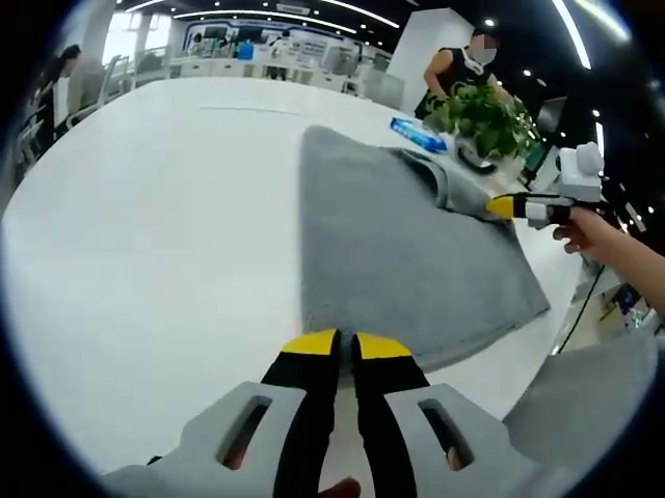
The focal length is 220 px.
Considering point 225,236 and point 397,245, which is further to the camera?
point 397,245

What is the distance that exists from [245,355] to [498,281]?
0.817 ft

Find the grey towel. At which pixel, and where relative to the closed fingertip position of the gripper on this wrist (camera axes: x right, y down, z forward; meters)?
(405, 249), offset (0.059, -0.045, 0.064)

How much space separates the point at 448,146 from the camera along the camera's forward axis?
2.071ft

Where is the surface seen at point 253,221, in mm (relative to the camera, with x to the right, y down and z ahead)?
(-72, -18, 168)

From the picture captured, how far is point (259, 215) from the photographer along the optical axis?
17.5cm

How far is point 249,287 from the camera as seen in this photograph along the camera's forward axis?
12.9 centimetres

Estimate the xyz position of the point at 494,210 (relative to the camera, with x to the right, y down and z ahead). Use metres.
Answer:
(0.223, -0.049, 0.263)

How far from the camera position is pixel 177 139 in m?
0.222

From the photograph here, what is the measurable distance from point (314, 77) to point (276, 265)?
8.698 feet

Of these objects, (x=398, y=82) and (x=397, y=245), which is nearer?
(x=397, y=245)

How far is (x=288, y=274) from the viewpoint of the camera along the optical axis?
0.145 meters

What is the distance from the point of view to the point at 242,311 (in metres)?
0.116

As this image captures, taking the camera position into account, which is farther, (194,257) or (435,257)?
(435,257)

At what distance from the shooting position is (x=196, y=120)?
278 mm

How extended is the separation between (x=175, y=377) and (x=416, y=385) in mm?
116

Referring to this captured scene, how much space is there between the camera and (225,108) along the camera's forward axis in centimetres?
34.9
